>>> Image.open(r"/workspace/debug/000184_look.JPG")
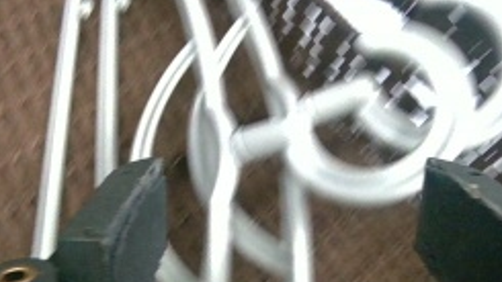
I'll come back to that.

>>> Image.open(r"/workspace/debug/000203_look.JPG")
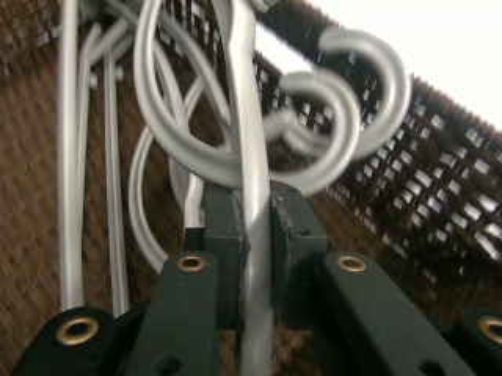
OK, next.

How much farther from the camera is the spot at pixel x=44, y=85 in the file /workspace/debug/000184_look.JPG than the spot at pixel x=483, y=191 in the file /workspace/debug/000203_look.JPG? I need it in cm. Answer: 7.7
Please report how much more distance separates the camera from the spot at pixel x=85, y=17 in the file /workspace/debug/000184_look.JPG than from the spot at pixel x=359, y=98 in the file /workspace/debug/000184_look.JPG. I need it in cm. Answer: 10.7
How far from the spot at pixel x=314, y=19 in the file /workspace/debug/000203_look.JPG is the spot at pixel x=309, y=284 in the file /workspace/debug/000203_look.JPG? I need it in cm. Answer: 15.3
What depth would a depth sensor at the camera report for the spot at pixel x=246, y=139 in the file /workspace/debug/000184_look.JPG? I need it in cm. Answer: 17.3
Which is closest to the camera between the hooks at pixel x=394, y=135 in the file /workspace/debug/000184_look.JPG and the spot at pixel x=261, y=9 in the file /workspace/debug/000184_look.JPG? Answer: hooks at pixel x=394, y=135 in the file /workspace/debug/000184_look.JPG
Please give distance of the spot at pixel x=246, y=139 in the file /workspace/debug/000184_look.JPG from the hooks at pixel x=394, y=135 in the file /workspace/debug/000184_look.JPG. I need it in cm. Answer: 5.5
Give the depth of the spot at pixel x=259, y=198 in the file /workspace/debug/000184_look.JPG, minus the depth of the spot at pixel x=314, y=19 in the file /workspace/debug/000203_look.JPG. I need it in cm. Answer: 5.7
